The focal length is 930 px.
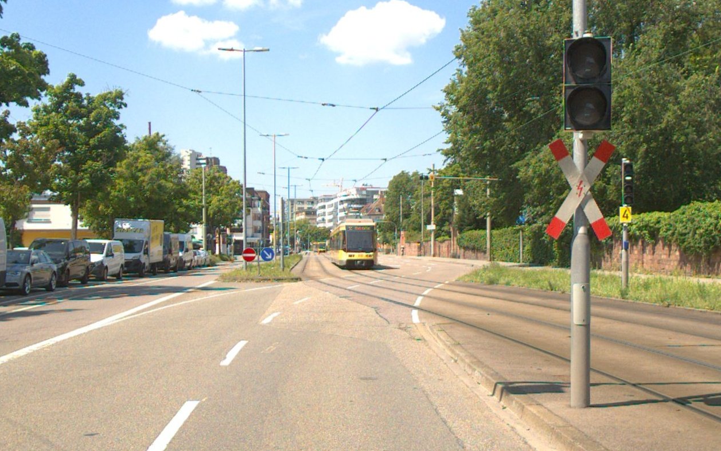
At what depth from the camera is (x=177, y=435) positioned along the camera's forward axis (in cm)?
737

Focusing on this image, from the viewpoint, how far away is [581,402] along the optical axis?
7.89 meters

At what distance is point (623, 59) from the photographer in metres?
47.6

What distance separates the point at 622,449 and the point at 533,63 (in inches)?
1798

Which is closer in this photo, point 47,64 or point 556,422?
point 556,422

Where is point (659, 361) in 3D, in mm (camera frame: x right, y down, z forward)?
(3558, 1544, 11052)

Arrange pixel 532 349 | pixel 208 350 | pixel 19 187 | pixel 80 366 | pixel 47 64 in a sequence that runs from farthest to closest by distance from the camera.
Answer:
pixel 19 187
pixel 47 64
pixel 208 350
pixel 532 349
pixel 80 366

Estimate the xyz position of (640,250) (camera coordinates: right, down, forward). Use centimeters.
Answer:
(1243, 106, 4118)

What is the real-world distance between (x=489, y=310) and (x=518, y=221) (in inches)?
1729

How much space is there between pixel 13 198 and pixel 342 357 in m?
29.3

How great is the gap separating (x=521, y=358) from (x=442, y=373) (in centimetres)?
110

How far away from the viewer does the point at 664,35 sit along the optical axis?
1864 inches

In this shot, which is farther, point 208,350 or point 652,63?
point 652,63

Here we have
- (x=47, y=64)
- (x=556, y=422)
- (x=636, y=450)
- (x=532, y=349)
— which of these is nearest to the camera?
(x=636, y=450)

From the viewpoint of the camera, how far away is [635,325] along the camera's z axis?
16250mm

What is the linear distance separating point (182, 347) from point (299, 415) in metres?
6.00

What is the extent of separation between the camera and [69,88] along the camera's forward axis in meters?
49.1

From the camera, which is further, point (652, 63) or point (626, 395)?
point (652, 63)

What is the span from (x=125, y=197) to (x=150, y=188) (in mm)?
1945

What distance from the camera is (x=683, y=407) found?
26.0 feet

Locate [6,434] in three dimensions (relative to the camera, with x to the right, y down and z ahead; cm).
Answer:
(-287, 161, 744)

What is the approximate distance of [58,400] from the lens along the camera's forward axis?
913cm

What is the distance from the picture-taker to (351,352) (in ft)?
42.4
